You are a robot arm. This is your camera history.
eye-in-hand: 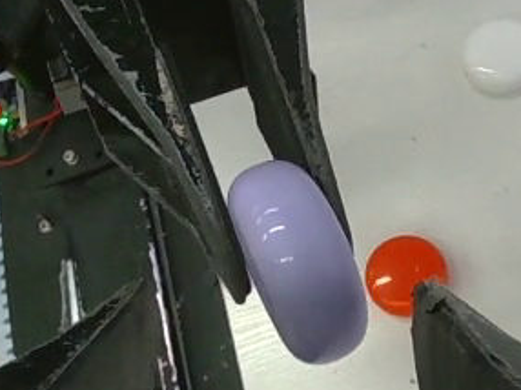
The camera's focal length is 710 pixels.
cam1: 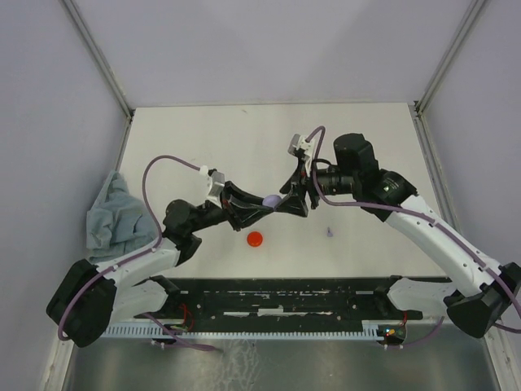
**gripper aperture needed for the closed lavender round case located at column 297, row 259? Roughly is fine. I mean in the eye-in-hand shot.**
2 cm.

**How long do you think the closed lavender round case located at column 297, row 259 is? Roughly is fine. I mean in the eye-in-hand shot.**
5 cm.

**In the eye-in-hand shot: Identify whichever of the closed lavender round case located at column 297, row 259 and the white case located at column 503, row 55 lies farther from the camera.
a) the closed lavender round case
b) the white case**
b)

